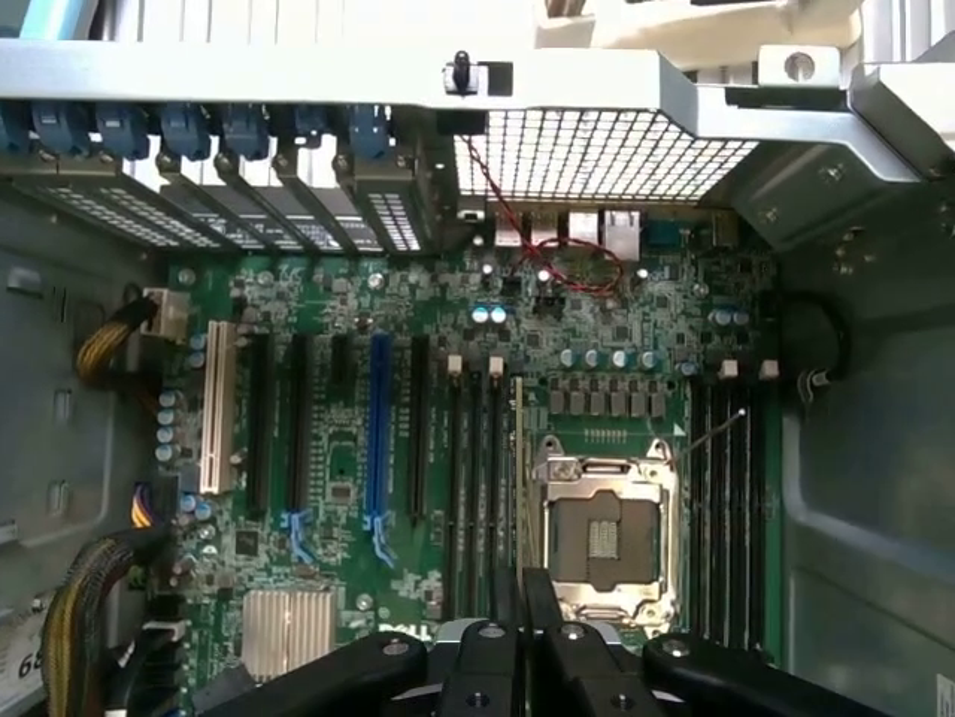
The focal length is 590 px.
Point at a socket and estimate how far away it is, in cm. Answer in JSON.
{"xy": [606, 531], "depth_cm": 30.0}
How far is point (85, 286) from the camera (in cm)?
25.8
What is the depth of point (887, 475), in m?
0.226
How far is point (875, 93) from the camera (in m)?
0.166
